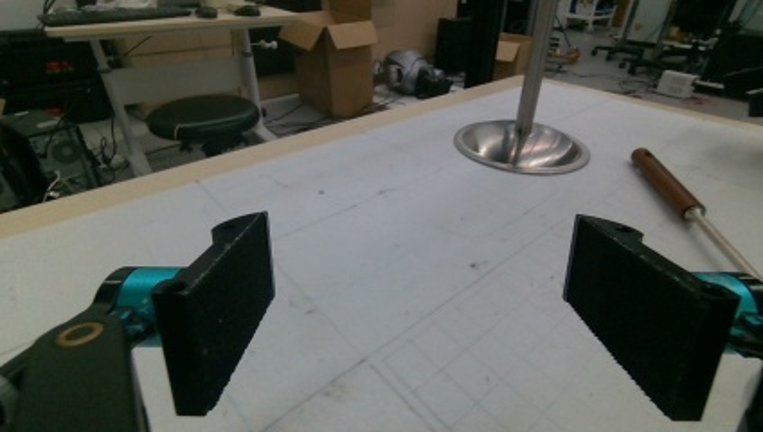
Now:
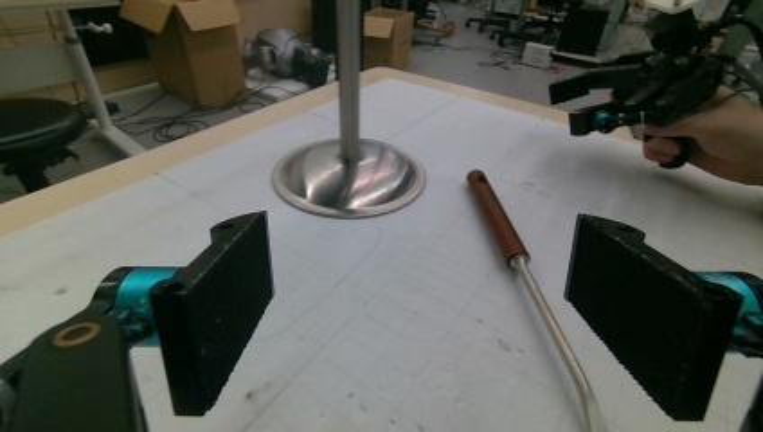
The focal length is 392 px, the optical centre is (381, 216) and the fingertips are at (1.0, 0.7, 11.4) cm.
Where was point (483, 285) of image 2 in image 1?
[657, 229]
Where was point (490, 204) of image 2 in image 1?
[659, 172]
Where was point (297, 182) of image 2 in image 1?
[473, 146]
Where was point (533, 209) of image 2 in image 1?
[701, 185]
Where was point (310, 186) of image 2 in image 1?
[482, 149]
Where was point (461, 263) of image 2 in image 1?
[633, 213]
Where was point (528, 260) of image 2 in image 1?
[704, 212]
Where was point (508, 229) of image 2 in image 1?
[680, 189]
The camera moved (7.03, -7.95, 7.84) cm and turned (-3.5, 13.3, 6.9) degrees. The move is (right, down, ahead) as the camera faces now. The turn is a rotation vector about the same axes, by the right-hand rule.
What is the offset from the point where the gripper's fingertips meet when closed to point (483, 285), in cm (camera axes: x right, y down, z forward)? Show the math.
Match in image 1: (657, 229)
Lens distortion: small
Corrected for the turn = (657, 229) rotated by (3.5, -13.3, -6.9) degrees = (537, 181)
Parallax in y = 181 - 285 = -104 px
Pixels from centre = 181 - 216 = -35 px
Depth = (focal length * move down - pixels from centre * move ahead) / parallax = (392 * (-7.95) - (-35) * 7.84) / (-104) = (-3116.4 - (-274.4)) / (-104) = -2842 / (-104) = 27.3 cm
Right of the camera = (x - centre x) * depth / focal length = (483 - 381) * 27.3 / 392 = 7.1 cm
Down from the camera = (y - centre y) * depth / focal length = (285 - 216) * 27.3 / 392 = 4.8 cm
Offset = (right, down, depth) - fingertips = (7.1, 4.8, 27.3) - (1.0, 0.7, 11.4) = (6.1, 4.1, 15.9) cm
Between the fingers? no
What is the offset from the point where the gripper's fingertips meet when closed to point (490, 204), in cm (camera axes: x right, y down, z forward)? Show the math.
Match in image 1: (659, 172)
Lens distortion: small
Corrected for the turn = (659, 172) rotated by (3.5, -13.3, -6.9) degrees = (534, 130)
Parallax in y = 130 - 204 = -74 px
Pixels from centre = 130 - 216 = -86 px
Depth = (focal length * move down - pixels from centre * move ahead) / parallax = (392 * (-7.95) - (-86) * 7.84) / (-74) = (-3116.4 - (-674.24)) / (-74) = -2442.16 / (-74) = 33.0 cm
Right of the camera = (x - centre x) * depth / focal length = (490 - 381) * 33.0 / 392 = 9.2 cm
Down from the camera = (y - centre y) * depth / focal length = (204 - 216) * 33.0 / 392 = -1.0 cm
Offset = (right, down, depth) - fingertips = (9.2, -1.0, 33.0) - (1.0, 0.7, 11.4) = (8.2, -1.7, 21.6) cm
Between the fingers? no
